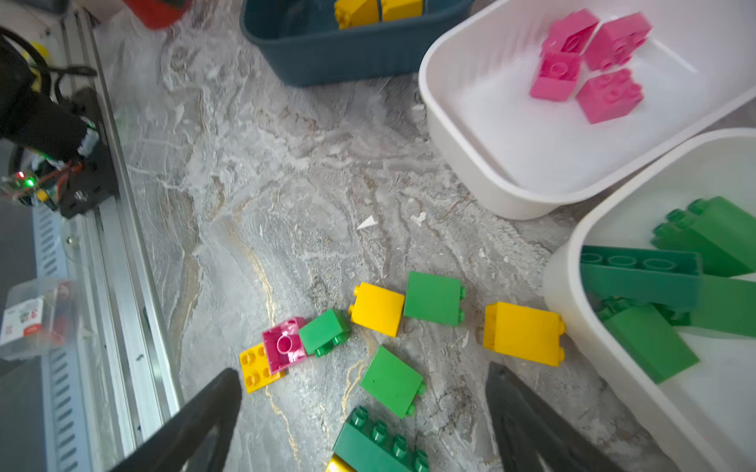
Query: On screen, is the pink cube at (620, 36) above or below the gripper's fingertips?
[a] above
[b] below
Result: a
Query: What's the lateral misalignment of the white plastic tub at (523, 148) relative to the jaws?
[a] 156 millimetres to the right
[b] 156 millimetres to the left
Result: a
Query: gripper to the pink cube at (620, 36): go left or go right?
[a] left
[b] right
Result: b
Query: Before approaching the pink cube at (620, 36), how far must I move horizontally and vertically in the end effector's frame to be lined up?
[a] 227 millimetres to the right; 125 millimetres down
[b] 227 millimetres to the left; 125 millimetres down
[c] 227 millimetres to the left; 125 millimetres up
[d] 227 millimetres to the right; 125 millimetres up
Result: d
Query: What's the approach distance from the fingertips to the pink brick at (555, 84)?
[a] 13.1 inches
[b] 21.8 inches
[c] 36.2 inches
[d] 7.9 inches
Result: d
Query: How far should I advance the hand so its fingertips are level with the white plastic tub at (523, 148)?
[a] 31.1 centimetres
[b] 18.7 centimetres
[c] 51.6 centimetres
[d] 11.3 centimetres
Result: b
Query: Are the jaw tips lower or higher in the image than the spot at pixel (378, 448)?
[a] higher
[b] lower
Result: a
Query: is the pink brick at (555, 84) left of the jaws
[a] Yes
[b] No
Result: b
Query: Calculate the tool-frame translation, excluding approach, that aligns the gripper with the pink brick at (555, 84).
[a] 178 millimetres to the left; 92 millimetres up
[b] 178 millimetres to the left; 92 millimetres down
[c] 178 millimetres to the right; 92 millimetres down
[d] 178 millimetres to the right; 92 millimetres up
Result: d
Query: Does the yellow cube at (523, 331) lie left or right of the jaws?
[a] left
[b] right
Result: b
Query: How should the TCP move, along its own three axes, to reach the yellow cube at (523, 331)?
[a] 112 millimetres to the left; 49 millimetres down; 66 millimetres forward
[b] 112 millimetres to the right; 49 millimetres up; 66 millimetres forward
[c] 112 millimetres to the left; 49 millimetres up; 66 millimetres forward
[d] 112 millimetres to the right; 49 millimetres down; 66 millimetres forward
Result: d
